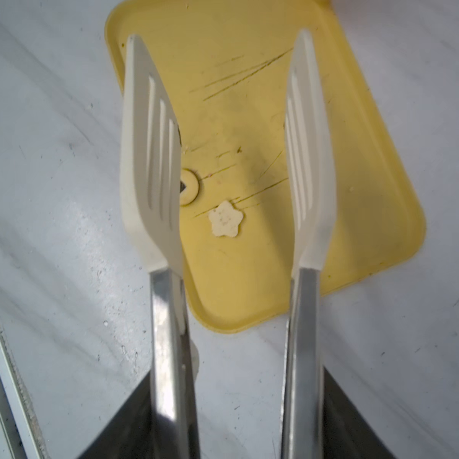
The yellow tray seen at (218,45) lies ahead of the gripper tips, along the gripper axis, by 0.242 m.
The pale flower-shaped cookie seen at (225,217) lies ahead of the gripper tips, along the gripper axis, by 0.144 m.
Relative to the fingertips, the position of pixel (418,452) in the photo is lower.
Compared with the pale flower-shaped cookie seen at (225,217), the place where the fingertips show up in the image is lower.
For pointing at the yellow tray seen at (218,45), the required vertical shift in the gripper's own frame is up.
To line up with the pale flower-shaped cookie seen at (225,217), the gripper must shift left.
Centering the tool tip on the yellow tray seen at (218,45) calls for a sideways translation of 0.022 m to the left.
